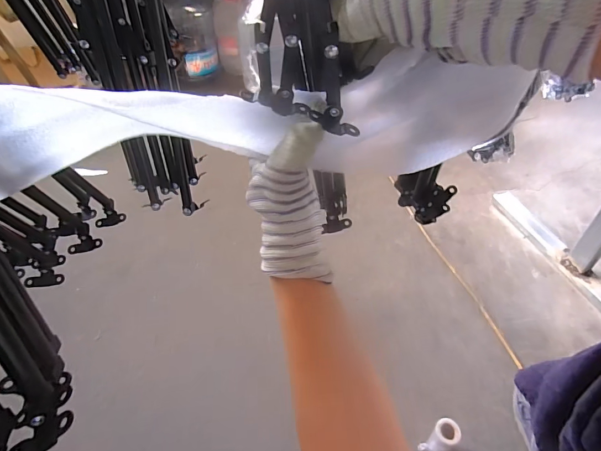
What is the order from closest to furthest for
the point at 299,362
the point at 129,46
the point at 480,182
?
the point at 299,362, the point at 129,46, the point at 480,182

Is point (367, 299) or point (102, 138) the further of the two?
point (367, 299)

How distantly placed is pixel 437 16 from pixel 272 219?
0.536 feet

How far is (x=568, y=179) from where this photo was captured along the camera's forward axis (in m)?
1.178

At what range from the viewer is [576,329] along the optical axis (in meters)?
0.837

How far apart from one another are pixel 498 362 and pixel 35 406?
0.857m

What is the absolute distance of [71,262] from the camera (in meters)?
0.880

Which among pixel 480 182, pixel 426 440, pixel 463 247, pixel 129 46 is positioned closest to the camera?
pixel 129 46

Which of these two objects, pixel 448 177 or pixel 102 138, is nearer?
pixel 102 138

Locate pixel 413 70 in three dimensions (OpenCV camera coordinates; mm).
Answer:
(74, -101, 228)

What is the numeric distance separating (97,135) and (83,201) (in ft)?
0.564

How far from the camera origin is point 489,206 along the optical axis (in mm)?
1124

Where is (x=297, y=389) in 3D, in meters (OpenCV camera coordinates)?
(-0.002, 0.113, 0.263)

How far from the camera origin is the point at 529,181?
117.9cm

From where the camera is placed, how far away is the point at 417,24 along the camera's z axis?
13.8 cm

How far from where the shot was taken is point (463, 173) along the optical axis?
1274mm

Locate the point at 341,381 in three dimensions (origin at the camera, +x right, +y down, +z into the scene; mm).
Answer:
(29, 107, 260)

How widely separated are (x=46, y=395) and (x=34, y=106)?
6.36 inches

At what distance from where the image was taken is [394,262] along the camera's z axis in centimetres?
100.0

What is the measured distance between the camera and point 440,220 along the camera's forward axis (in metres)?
1.126

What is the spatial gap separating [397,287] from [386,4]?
34.50 inches

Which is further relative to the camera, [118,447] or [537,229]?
[537,229]

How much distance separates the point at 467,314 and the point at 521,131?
29.77 inches
